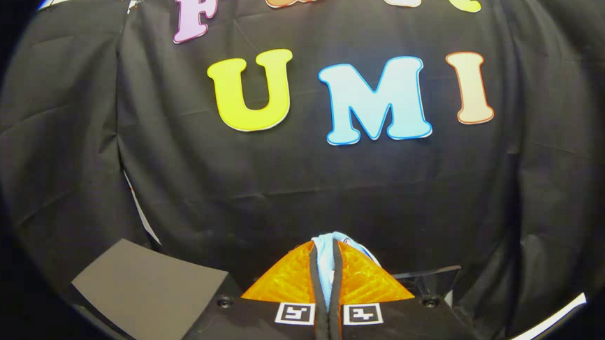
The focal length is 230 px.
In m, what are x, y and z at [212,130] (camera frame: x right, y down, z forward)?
(-0.358, -0.170, 0.835)

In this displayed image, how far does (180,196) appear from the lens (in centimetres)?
88.1

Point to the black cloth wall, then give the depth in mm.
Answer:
[325,183], 846 mm

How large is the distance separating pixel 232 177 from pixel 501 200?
1.155 meters

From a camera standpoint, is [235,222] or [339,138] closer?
[339,138]

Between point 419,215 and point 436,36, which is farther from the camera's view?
point 419,215

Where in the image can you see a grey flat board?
(147, 295)

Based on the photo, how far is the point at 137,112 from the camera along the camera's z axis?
0.744m

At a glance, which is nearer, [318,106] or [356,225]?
[318,106]

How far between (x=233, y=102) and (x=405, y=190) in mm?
746

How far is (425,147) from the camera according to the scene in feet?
2.359

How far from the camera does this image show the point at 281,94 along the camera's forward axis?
772mm

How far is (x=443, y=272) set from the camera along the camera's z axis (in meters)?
0.296

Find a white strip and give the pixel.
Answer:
(539, 328)

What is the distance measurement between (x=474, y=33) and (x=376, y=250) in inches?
44.79

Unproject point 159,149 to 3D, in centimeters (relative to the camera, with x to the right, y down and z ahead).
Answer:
(-59.3, -8.3, 80.7)

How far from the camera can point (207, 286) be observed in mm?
353

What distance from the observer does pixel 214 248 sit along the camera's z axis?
0.958m

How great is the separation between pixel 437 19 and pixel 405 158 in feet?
2.123

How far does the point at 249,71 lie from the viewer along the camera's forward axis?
2.497 feet
